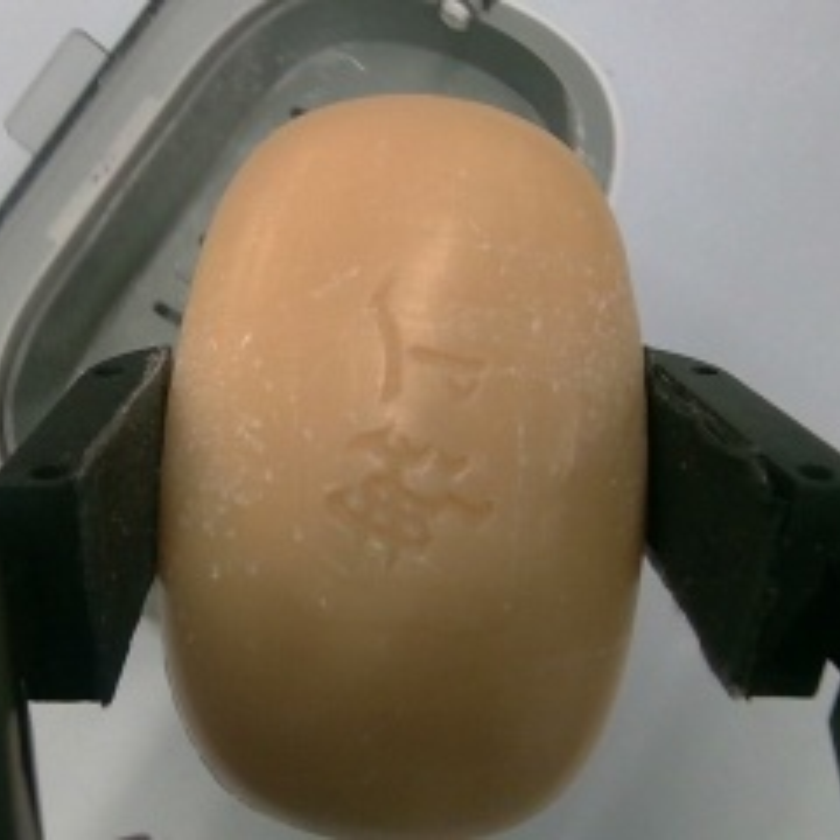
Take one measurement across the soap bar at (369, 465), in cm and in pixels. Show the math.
True span ~ 5.7 cm
Endpoints: (166, 465), (642, 465)
Apparent span = 642 - 166 = 476 px
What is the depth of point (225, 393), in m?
0.086
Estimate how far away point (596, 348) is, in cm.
8.9
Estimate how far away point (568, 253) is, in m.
0.090
